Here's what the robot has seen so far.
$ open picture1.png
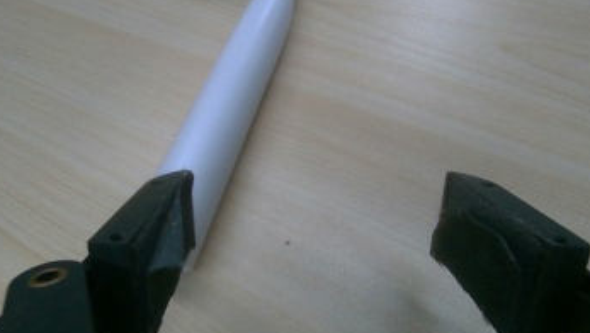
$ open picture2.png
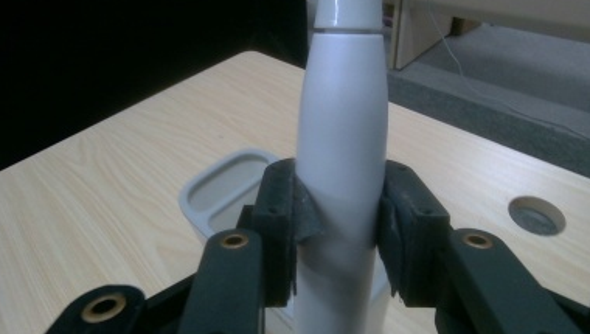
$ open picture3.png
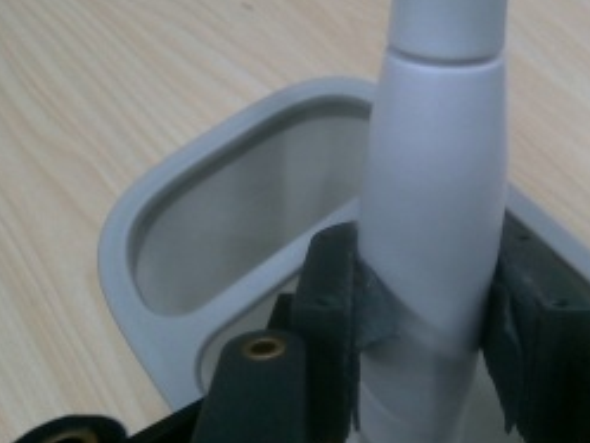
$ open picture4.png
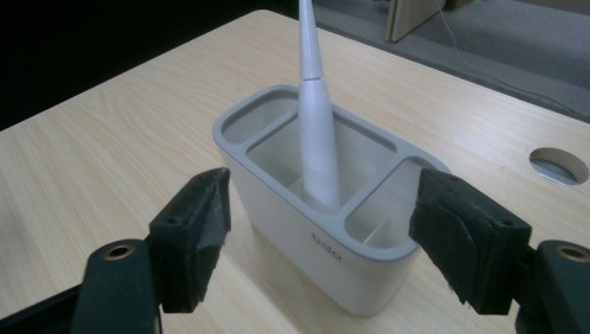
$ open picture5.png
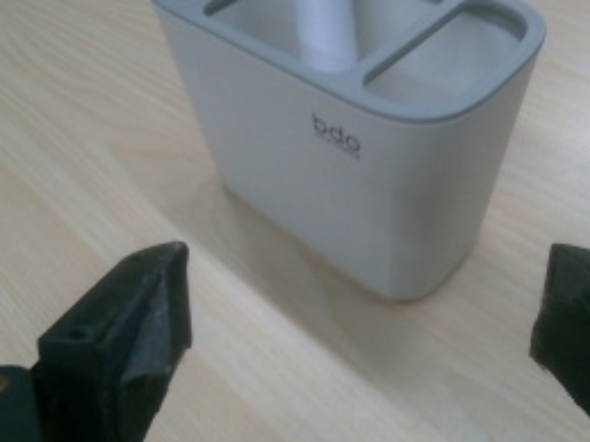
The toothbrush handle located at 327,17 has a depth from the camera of 20.4 centimeters.
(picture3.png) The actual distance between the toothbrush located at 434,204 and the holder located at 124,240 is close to 6.5 centimeters.
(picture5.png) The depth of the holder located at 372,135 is 15.1 centimeters.
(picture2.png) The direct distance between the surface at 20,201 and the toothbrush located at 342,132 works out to 47.6 centimeters.
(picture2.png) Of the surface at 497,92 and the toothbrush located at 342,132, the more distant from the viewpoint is the surface at 497,92.
